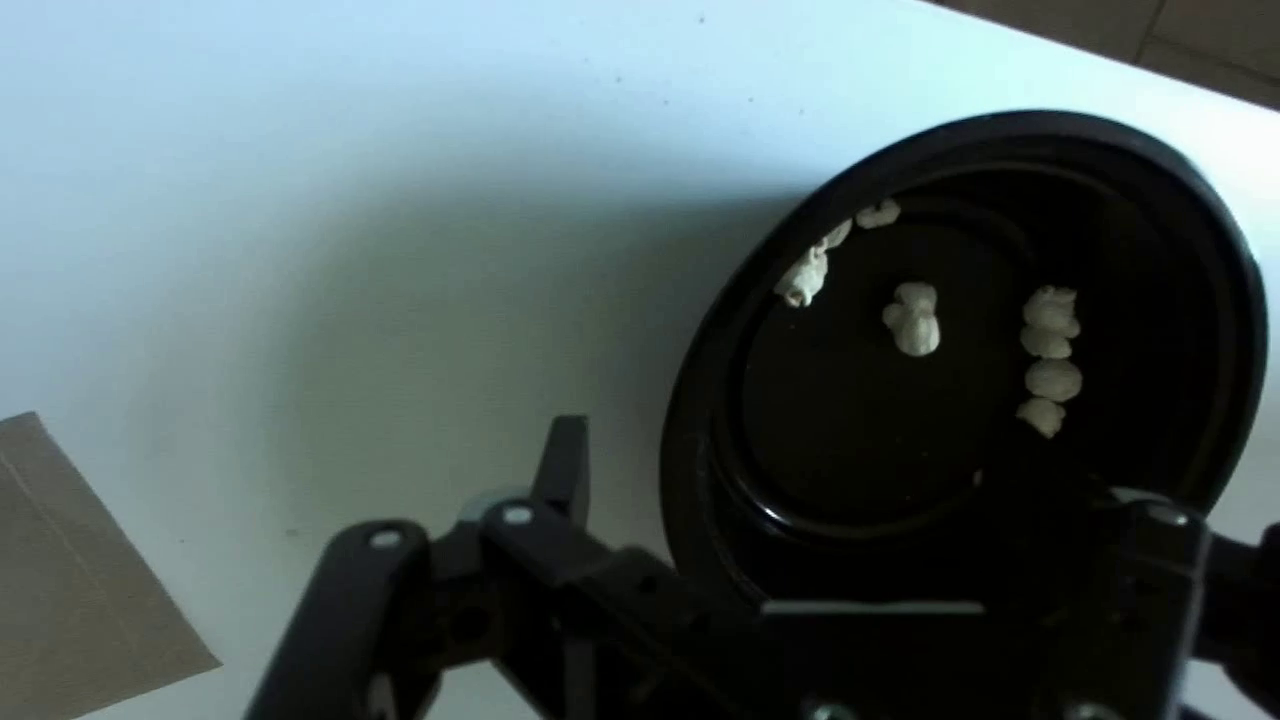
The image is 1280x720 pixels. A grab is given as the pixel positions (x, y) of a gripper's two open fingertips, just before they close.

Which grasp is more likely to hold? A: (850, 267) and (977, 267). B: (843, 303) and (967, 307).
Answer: B

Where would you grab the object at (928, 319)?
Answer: [[852, 321], [956, 315]]

